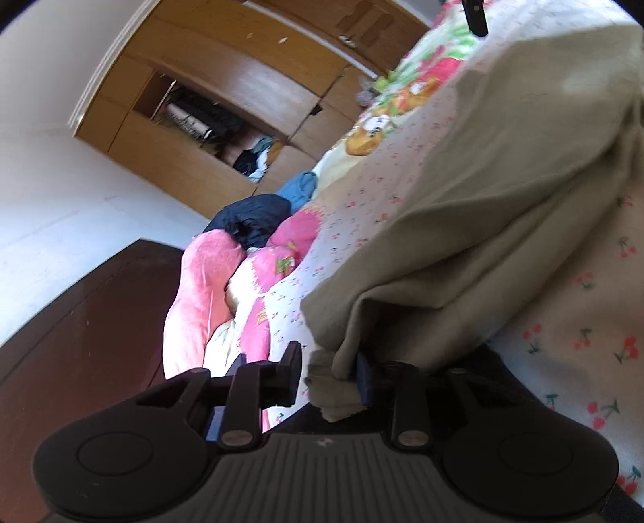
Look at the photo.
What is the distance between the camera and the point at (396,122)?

Approx. 23.4 in

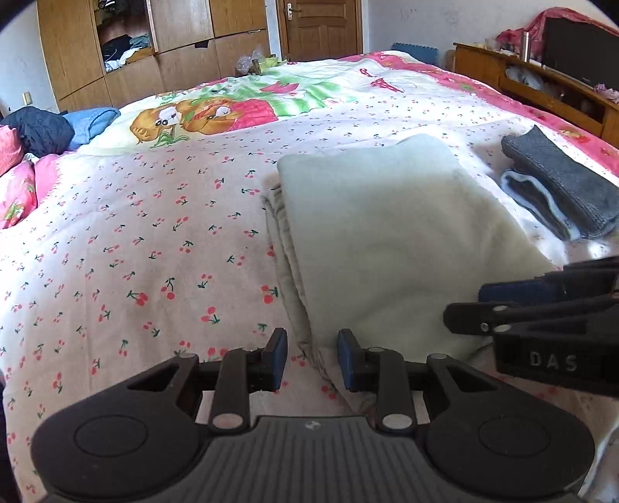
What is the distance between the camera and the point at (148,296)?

Approx. 7.7 in

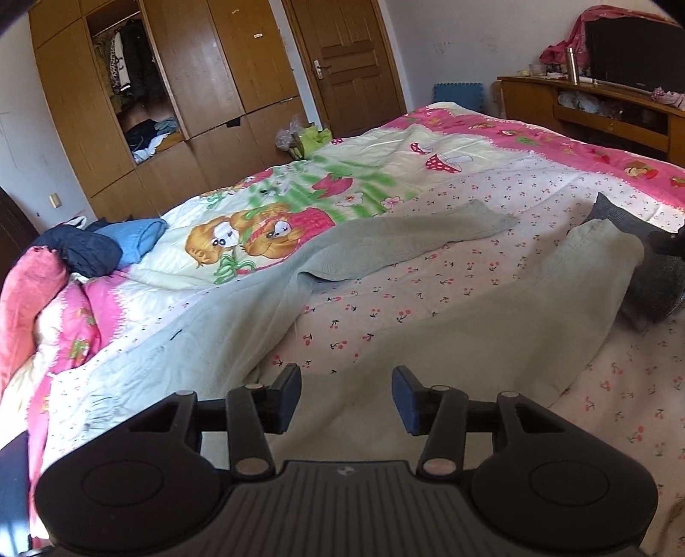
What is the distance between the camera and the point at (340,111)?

Approx. 98.9 in

